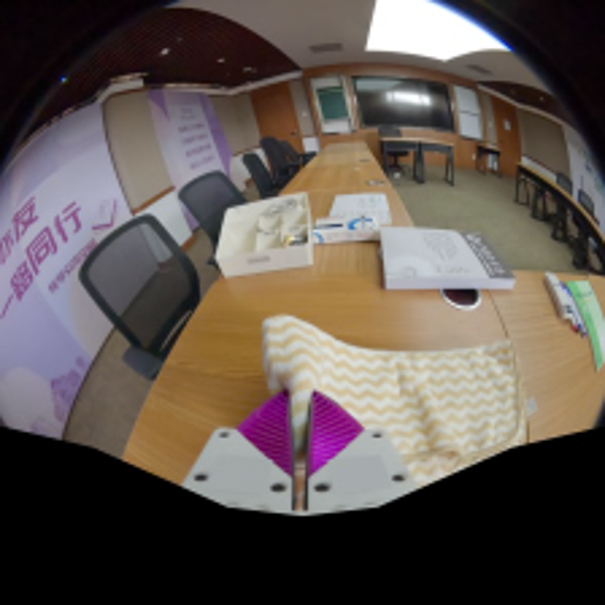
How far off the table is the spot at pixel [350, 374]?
3.6 centimeters

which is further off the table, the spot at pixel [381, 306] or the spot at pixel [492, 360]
the spot at pixel [492, 360]

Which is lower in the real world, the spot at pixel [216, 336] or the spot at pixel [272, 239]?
the spot at pixel [216, 336]

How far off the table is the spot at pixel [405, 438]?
2.3 centimeters

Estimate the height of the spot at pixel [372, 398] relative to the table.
2.7 centimeters

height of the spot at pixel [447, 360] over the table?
2.1 centimeters

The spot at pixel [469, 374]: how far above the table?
1.5 centimeters

